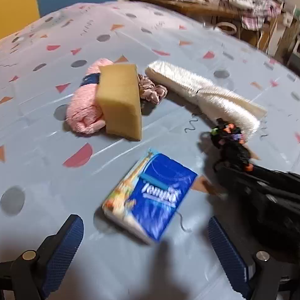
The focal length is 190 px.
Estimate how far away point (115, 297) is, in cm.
12.3
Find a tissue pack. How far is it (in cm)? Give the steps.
Location: (149, 196)
Endpoints: (122, 179), (176, 211)
Span in pixels = √((176 - 122)² + (211 - 179)²) = 63 px
True span ≈ 5.3 cm
Distance from the camera = focal length · true span / span in pixels = 190 · 5.3 / 63 = 16.0 cm
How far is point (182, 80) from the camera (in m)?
0.24
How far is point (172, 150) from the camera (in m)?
0.21
